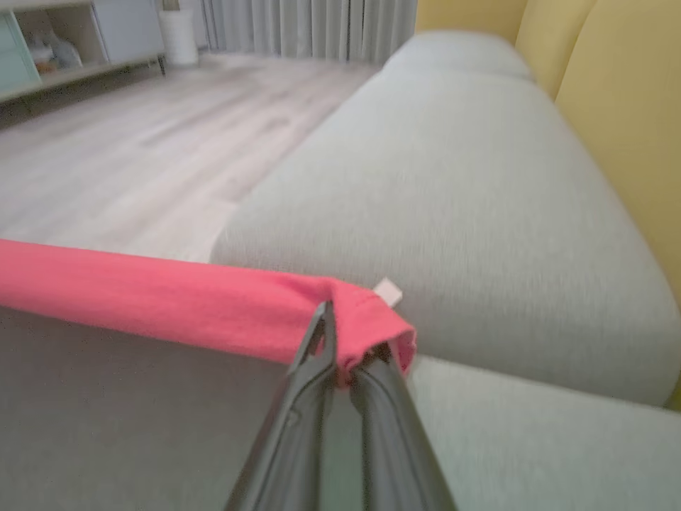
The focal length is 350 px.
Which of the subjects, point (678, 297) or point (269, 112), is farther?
point (269, 112)

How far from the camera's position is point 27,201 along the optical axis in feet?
3.780

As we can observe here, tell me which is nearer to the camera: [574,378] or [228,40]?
[574,378]

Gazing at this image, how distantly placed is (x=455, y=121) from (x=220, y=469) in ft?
2.325

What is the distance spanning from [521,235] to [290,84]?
236.1cm

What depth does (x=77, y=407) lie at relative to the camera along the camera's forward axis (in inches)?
7.65

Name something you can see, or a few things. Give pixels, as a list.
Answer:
- red garment [118, 292]
- small white tag [386, 292]

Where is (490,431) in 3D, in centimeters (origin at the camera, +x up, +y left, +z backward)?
(-11.0, -9.4, -21.0)

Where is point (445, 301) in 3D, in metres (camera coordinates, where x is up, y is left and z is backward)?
(-0.047, -0.107, -0.355)

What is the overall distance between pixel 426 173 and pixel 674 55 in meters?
0.446

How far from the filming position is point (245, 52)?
11.011ft

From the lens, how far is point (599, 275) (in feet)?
1.212

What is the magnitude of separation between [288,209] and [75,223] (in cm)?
95.1

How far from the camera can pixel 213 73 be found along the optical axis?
2666 mm

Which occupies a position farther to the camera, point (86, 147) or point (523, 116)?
point (86, 147)

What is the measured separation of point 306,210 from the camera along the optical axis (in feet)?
1.455

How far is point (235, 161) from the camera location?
1421mm

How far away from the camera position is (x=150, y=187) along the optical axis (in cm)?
123.7
